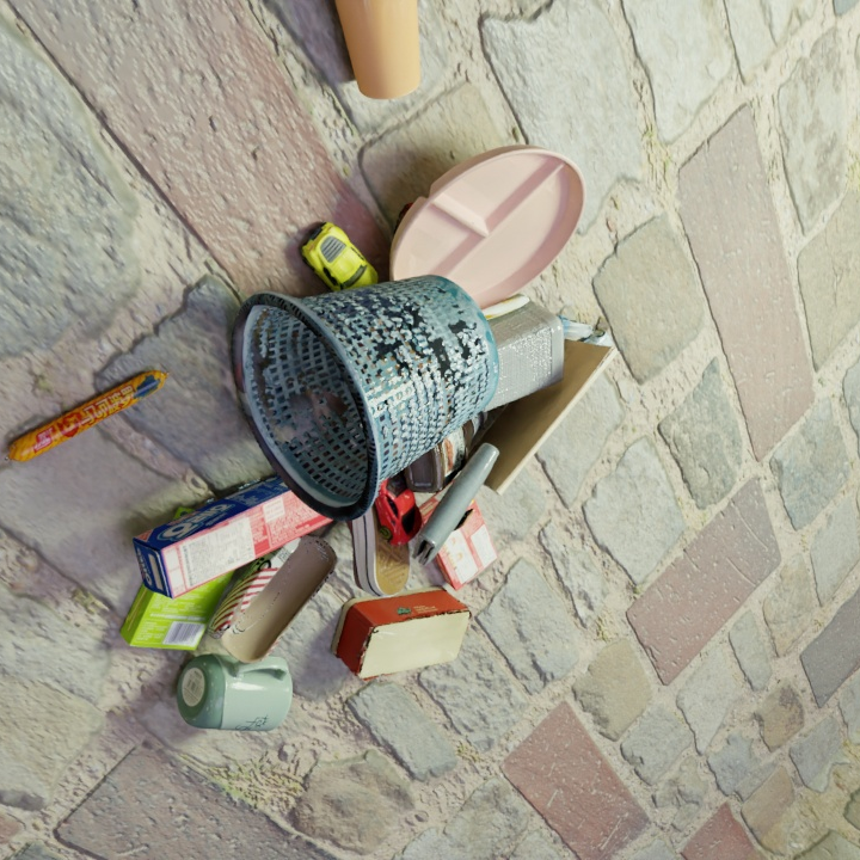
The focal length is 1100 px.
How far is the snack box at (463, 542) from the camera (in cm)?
140.0
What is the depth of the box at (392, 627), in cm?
138.6
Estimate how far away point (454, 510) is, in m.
1.187
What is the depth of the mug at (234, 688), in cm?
122.4
